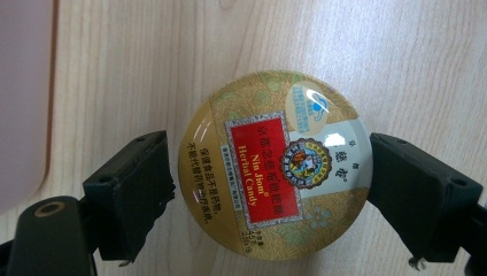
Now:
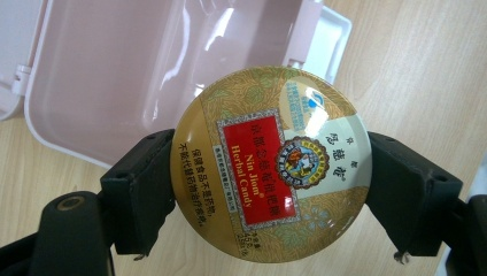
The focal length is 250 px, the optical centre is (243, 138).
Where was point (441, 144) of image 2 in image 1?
[424, 81]
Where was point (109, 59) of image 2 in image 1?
out of view
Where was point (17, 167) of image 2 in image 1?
out of view
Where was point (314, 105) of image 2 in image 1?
moved
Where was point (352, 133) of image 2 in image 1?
moved
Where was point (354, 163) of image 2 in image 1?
moved
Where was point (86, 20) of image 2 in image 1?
out of view
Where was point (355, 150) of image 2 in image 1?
moved
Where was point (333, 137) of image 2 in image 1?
moved
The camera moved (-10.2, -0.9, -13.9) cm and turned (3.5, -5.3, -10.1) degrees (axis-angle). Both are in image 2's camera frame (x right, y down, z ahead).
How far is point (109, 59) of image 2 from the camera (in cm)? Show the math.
Match in image 1: out of view, so can't triangulate
Depth ≈ 21.6 cm
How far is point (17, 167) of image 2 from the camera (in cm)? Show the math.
Match in image 1: out of view, so can't triangulate
Depth ≈ 31.7 cm
